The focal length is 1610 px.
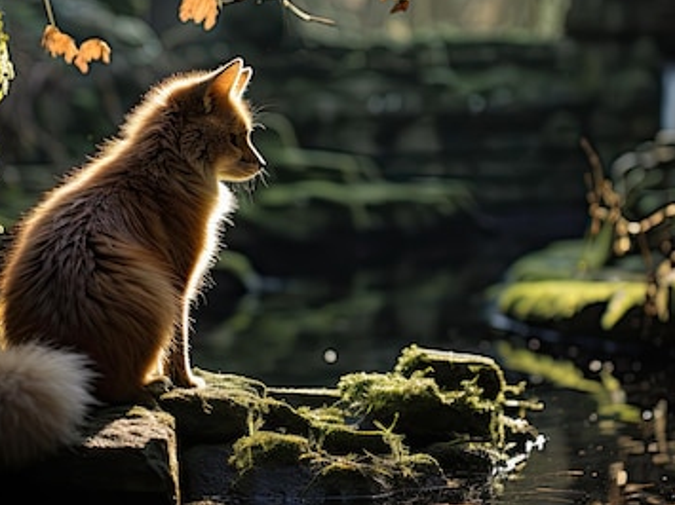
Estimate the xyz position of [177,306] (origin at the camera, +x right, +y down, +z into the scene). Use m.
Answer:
(-0.69, 0.23, 6.92)

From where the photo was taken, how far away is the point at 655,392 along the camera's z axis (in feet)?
35.2

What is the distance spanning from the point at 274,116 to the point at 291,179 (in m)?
2.19

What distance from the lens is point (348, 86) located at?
92.4 feet

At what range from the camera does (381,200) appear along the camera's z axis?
24.1m

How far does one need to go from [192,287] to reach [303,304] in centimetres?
1024

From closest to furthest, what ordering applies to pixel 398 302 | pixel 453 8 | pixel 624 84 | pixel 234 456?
pixel 234 456
pixel 398 302
pixel 624 84
pixel 453 8

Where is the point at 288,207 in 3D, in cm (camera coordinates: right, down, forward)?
(-70, -64, 2282)

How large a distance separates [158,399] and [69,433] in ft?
3.80

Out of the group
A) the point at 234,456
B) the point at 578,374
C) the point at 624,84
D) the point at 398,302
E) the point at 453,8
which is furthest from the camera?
the point at 453,8

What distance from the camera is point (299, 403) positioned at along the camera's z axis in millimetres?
8573

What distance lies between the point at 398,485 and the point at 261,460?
620 millimetres

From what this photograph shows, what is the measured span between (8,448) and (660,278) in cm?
819

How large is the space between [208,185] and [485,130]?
21.3 m

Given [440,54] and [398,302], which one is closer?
[398,302]

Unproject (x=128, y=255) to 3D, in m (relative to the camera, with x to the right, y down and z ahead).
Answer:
(-0.86, 0.01, 6.64)

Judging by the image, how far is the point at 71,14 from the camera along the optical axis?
25.4 metres

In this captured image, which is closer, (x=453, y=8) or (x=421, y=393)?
(x=421, y=393)

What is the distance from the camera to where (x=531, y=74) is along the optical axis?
28.7m

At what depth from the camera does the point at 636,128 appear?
90.4 feet

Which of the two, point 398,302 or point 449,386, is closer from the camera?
point 449,386

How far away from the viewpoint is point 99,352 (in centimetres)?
643

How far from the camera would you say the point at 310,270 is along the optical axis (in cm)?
2218
